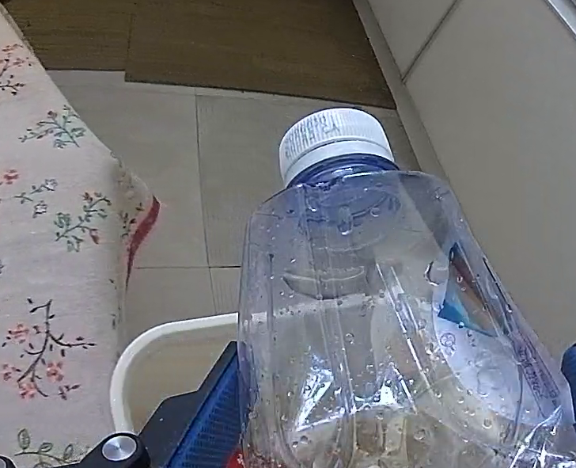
**Question:** Which one is deeper in the image, the surface at 305,335 or the surface at 85,65?
**Answer:** The surface at 85,65.

**Question:** Quick one: depth of the surface at 392,315? Use centimetres.
**Answer:** About 9.2 centimetres.

**Question:** For this image, determine the depth of the surface at 518,191. Use centimetres.
**Answer:** About 53.5 centimetres.

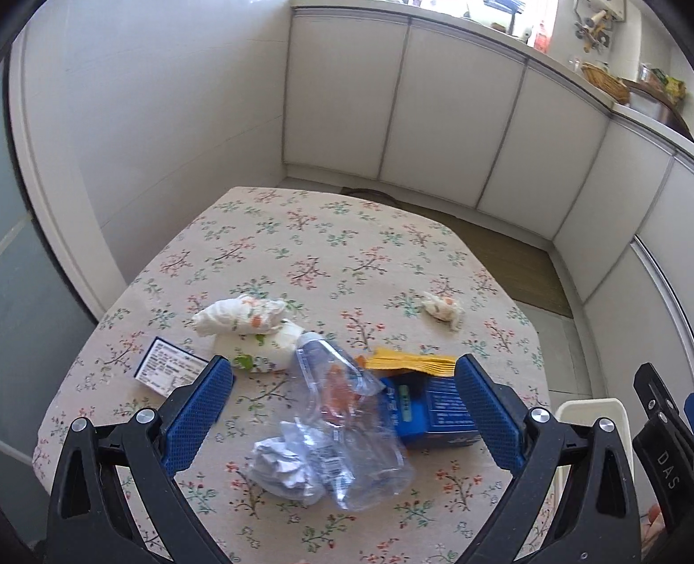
**Question:** Which one is deeper in the image, the surface at 535,168 or the surface at 291,337?
**Answer:** The surface at 535,168.

**Question:** Quick one: depth of the surface at 444,275? Use centimetres.
**Answer:** About 41.2 centimetres.

**Question:** For this image, determine the depth of the surface at 439,365. Use centimetres.
**Answer:** About 18.3 centimetres.

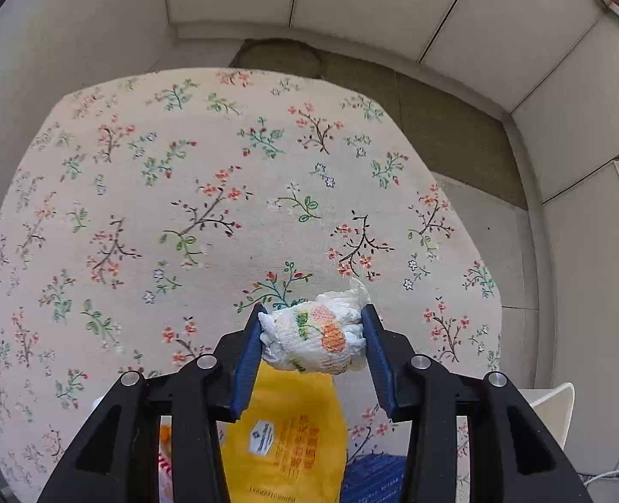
**Question:** Which one is deeper in the image, the surface at 503,227 or the surface at 241,85?
**Answer:** The surface at 503,227.

**Question:** Quick one: depth of the surface at 391,382? Use centimetres.
**Answer:** About 7.0 centimetres.

**Question:** For this image, determine the depth of the surface at 235,296. Use centimetres.
**Answer:** About 18.1 centimetres.

